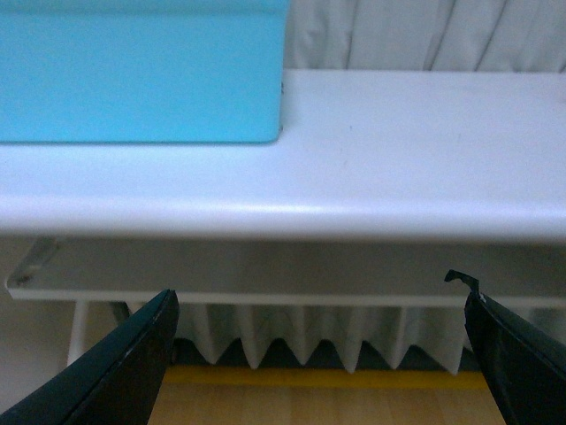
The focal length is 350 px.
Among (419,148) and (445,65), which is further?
(445,65)

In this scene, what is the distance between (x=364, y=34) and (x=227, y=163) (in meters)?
0.389

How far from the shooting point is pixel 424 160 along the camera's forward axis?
31.8 cm

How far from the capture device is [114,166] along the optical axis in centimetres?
29.0

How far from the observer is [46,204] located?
0.244 m

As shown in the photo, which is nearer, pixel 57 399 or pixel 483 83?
pixel 57 399

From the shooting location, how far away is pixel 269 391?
2.845 ft

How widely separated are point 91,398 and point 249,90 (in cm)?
27.8

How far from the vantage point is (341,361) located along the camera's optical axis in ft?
2.984

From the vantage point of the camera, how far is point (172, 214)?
243mm

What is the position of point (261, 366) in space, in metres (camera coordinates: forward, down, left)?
(0.910, 0.383, 0.055)

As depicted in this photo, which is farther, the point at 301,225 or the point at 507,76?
the point at 507,76

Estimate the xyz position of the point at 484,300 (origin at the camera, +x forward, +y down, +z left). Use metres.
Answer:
(0.092, 0.022, -0.053)

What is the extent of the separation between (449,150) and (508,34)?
0.364 m

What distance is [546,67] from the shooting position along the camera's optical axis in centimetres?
55.0

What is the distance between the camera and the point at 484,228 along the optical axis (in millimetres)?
250

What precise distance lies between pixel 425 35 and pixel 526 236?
0.403 metres

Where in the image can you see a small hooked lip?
[461,277]
